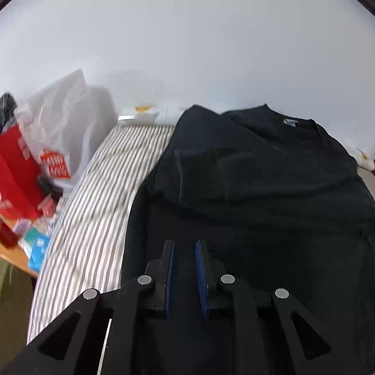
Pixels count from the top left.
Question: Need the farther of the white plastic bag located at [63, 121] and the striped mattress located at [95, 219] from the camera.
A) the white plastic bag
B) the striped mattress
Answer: A) the white plastic bag

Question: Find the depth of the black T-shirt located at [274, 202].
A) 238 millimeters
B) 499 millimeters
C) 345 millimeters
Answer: A) 238 millimeters

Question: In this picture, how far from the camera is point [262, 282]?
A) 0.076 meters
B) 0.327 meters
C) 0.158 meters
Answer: C) 0.158 meters

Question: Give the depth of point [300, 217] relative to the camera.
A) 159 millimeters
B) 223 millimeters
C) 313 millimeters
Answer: B) 223 millimeters

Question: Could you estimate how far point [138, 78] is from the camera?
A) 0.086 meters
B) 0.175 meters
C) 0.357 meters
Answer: C) 0.357 meters

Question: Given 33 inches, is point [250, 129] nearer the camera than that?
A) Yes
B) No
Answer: A) Yes

